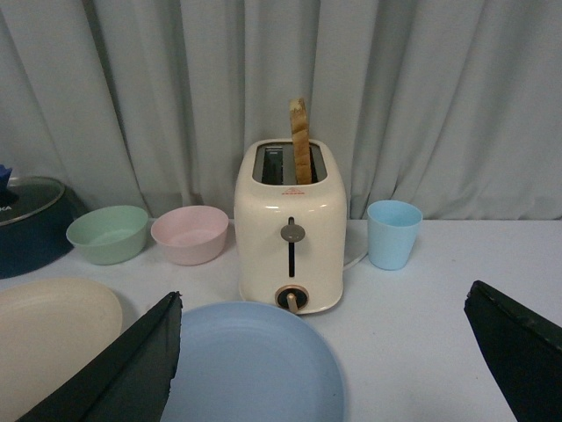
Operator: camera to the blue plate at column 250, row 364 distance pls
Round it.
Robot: 37 centimeters.
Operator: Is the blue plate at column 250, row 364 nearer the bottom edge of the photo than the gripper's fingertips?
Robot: Yes.
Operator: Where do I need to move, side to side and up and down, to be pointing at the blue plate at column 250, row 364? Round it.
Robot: 4 centimeters to the left; 25 centimeters down.
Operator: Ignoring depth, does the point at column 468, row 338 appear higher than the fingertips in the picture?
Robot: No.
